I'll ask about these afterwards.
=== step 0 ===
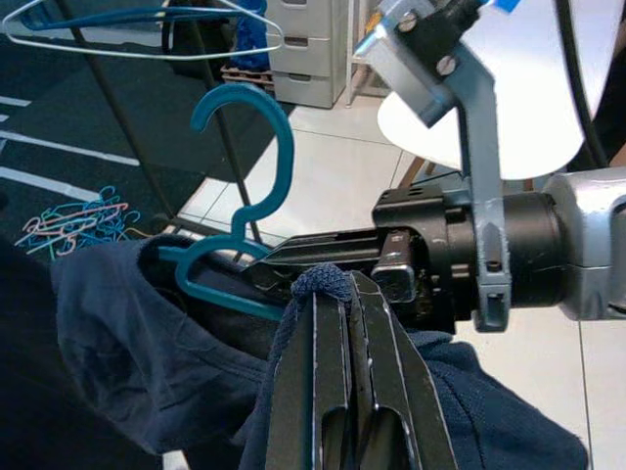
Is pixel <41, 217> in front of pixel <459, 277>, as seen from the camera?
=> no
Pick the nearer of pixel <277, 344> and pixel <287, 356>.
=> pixel <287, 356>
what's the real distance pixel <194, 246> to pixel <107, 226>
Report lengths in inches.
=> 46.2 in
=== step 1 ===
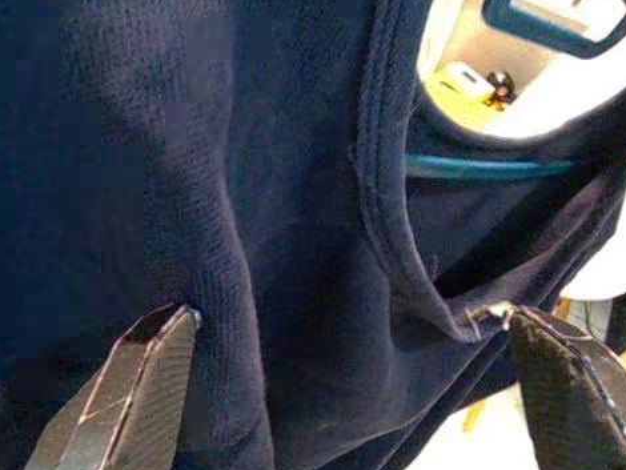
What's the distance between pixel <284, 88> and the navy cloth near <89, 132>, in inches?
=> 1.6 in
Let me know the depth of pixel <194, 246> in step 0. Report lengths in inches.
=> 7.7 in
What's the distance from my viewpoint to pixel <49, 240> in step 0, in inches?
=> 46.8 in
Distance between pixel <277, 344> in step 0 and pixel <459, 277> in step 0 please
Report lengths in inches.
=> 3.5 in
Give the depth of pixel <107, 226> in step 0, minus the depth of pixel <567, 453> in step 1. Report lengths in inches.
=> 44.5 in
